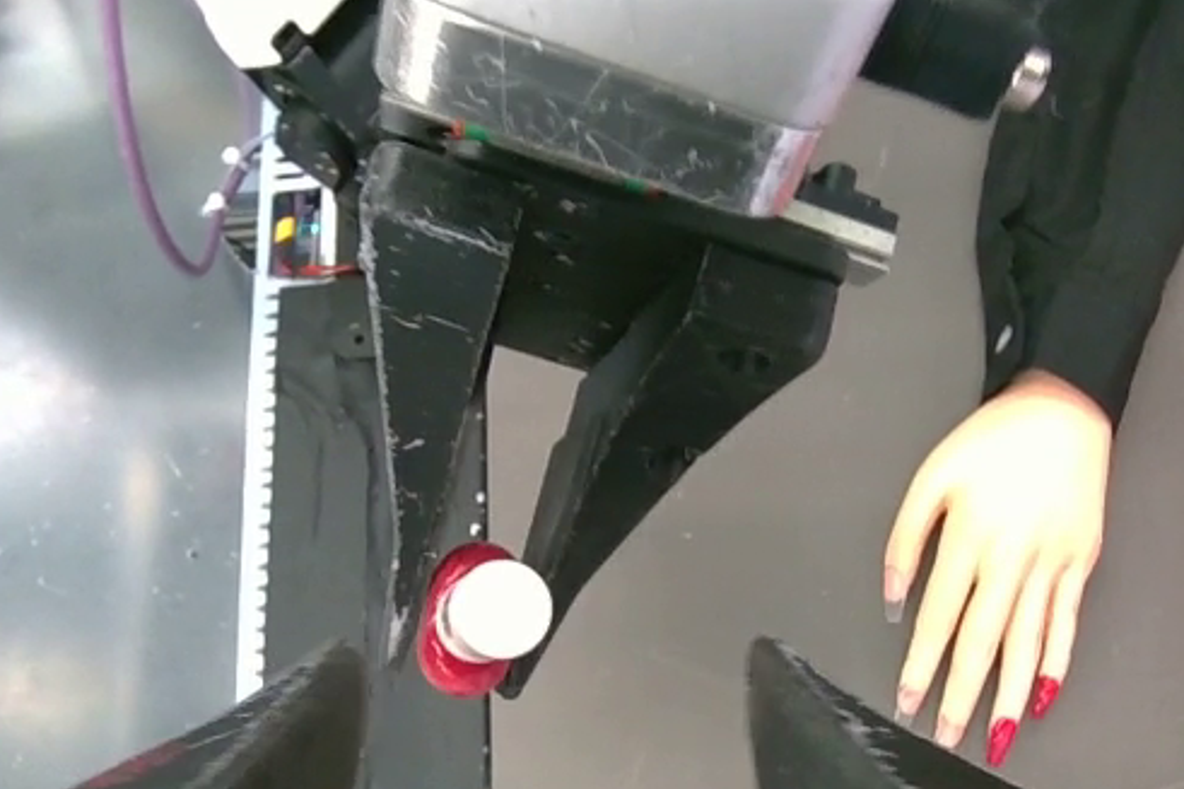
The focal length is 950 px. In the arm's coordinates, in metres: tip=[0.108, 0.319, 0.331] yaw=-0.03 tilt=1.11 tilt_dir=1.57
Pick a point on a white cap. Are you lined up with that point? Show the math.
White cap: at (497, 609)
Spot straight below the gripper: (612, 726)
Gap right in the picture ≈ -0.008 m
Gap up in the picture ≈ 0.008 m
Picture right, in the arm's axes = (cos(yaw), sin(yaw)) = (cos(-0.03), sin(-0.03)) = (1.000, -0.030)
Picture up, in the arm's axes = (-sin(yaw), cos(yaw)) = (0.030, 1.000)
Move = gap right × picture right + gap up × picture up = -0.008 × (1.000, -0.030) + 0.008 × (0.030, 1.000) = (-0.008, 0.008) m
Goal = tip + move = (0.108, 0.319) + (-0.008, 0.008) = (0.100, 0.327) m
Length of the move = √((-0.008)² + 0.008²) = 0.011 m
Lined up (within 0.02 m)? 0.011 < 0.02, so yes
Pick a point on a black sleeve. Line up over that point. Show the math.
Black sleeve: at (1098, 177)
Spot straight below the gripper: (612, 726)
Gap right in the picture ≈ 0.237 m
Gap up in the picture ≈ 0.255 m
Picture right, in the arm's axes = (cos(yaw), sin(yaw)) = (cos(-0.03), sin(-0.03)) = (1.000, -0.030)
Picture up, in the arm's axes = (-sin(yaw), cos(yaw)) = (0.030, 1.000)
Move = gap right × picture right + gap up × picture up = 0.237 × (1.000, -0.030) + 0.255 × (0.030, 1.000) = (0.245, 0.248) m
Goal = tip + move = (0.108, 0.319) + (0.245, 0.248) = (0.353, 0.567) m
Length of the move = √(0.245² + 0.248²) = 0.349 m
Lined up to begin with (within 0.02 m)? 0.349 ≥ 0.02, so no
